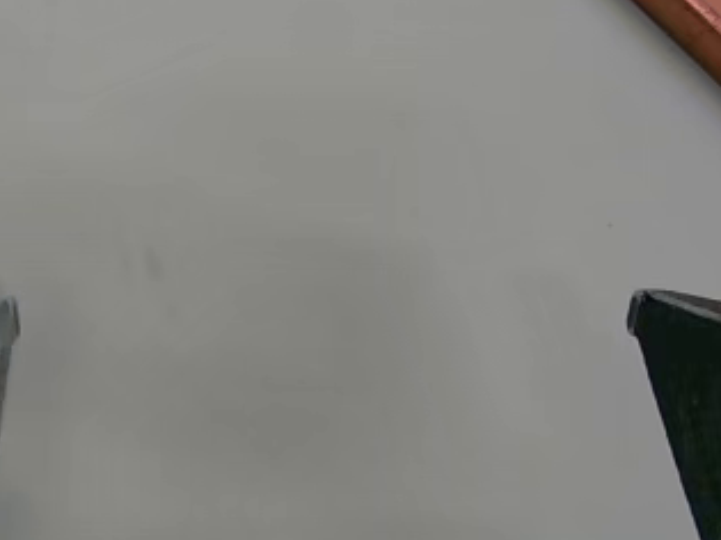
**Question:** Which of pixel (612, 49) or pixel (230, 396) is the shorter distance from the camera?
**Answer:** That would be pixel (230, 396).

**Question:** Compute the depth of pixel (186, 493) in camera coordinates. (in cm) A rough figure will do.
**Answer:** It's about 12 centimetres away.

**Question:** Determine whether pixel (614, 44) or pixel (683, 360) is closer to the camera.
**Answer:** Pixel (683, 360) is nearer the lens.

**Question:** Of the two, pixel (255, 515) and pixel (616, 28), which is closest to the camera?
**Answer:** Pixel (255, 515) is nearer the lens.

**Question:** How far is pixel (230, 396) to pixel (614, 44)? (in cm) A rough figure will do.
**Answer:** Estimated: 10 centimetres.

